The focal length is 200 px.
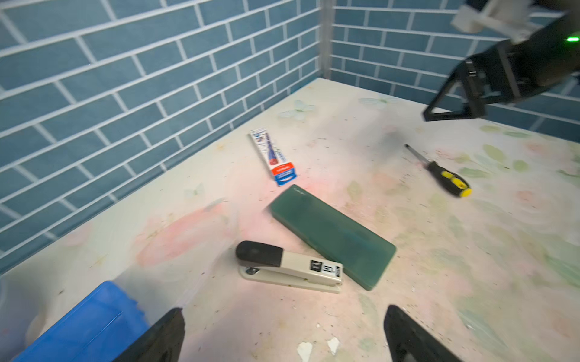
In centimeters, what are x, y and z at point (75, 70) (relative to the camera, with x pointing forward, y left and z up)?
(32.3, 33.5, 17.9)

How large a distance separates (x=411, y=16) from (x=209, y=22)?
488 millimetres

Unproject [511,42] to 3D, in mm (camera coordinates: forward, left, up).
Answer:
(228, -255, 156)

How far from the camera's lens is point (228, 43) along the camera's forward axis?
47.6cm

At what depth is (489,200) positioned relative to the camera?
1.119 ft

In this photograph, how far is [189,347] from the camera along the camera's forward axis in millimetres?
253

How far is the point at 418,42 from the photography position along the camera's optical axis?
52.3 centimetres

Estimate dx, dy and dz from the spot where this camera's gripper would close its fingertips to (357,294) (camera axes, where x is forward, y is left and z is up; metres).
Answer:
(0.174, -0.097, -0.080)

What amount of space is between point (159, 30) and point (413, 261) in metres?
0.568

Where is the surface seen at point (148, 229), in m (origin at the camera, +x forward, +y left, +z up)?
(0.373, 0.251, -0.068)

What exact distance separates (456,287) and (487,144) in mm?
335

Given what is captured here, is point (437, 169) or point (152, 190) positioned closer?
point (437, 169)

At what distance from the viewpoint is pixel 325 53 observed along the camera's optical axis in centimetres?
69.5

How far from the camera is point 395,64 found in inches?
22.99

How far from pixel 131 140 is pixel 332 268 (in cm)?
45.7

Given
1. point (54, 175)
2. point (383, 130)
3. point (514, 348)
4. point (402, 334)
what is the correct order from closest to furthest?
point (402, 334) → point (514, 348) → point (54, 175) → point (383, 130)

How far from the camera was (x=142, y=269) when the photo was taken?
1.063 feet

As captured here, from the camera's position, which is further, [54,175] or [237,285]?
[54,175]

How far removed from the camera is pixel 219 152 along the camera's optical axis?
50.0 centimetres

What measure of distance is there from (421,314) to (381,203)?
0.161 m

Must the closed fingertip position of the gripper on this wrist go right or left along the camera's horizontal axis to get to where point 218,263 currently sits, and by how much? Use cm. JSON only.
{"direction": "left", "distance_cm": 10.3}

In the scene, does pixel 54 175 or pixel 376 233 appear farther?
pixel 54 175

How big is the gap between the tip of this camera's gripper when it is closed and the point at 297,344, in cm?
19.4

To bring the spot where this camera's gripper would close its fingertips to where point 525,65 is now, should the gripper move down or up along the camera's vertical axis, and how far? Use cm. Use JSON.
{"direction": "up", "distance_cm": 17.9}

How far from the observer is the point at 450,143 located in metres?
0.441

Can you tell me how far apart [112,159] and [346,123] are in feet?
1.754

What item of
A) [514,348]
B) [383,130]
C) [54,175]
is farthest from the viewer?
[383,130]
